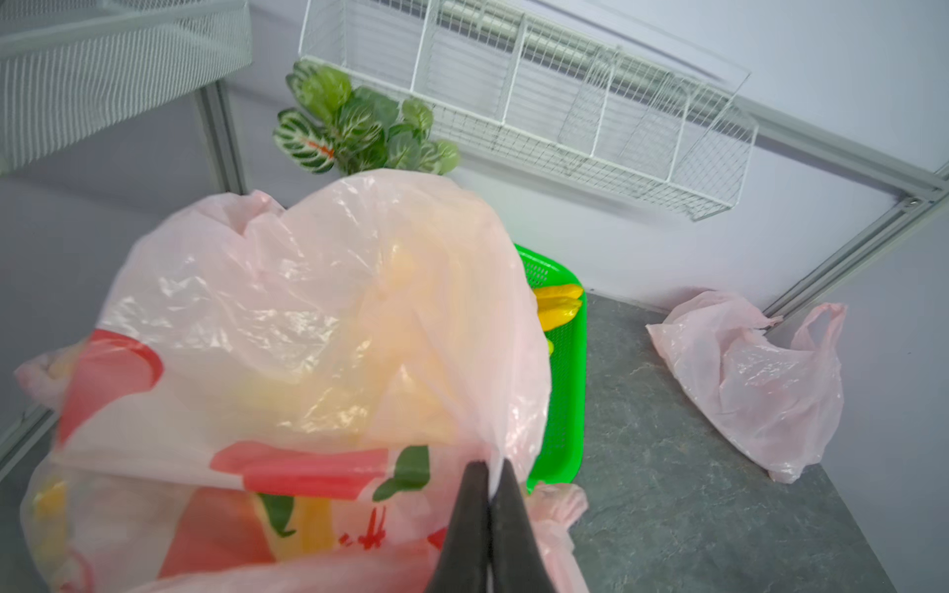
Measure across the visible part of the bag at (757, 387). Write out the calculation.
Real size ≈ 30.5 cm
Edges: (677, 379), (842, 396)
Size in pixels = √((842 − 677)² + (396 − 379)²) = 166 px
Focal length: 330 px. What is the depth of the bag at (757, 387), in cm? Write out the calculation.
Distance = focal length × real size ÷ size in pixels = 330 × 30.5 ÷ 166 = 60.6 cm
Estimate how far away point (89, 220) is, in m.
0.402
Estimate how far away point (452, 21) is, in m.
0.456
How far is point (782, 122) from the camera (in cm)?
50.7
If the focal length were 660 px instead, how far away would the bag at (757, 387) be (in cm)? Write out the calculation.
Distance = focal length × real size ÷ size in pixels = 660 × 30.5 ÷ 166 = 121.3 cm
